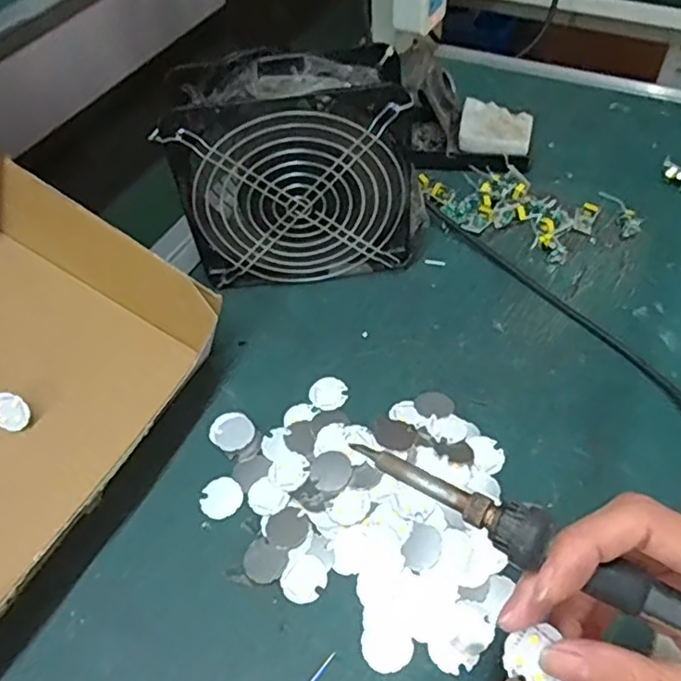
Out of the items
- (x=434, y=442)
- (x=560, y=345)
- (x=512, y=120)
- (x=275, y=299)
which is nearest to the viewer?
(x=434, y=442)

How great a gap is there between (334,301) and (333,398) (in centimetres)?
8.3

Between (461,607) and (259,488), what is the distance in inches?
5.11

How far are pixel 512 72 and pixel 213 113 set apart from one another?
0.373 m

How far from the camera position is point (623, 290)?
45.1 centimetres

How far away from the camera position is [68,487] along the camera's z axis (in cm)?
38.7

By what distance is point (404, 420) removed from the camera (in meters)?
0.393

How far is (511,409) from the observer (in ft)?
1.312

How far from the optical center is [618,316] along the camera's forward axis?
0.436 m

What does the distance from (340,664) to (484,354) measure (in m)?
0.211

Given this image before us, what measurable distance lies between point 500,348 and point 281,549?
19.4 cm

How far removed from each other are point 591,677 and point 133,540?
249 millimetres

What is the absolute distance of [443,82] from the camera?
0.515m

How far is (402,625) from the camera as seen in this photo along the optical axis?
0.324 meters

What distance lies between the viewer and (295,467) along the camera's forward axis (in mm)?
379

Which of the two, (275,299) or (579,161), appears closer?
(275,299)

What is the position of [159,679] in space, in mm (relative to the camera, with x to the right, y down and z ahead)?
(-91, 171, 321)

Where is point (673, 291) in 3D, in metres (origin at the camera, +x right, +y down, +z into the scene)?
(0.233, -0.034, 0.445)

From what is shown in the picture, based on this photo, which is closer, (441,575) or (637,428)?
(441,575)

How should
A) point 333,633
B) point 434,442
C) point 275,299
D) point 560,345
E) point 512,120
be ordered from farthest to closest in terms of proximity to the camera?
point 512,120, point 275,299, point 560,345, point 434,442, point 333,633

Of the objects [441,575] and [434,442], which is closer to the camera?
[441,575]

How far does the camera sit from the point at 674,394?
39.3 cm

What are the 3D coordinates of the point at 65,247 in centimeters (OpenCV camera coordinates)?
(-18.9, -6.4, 43.7)
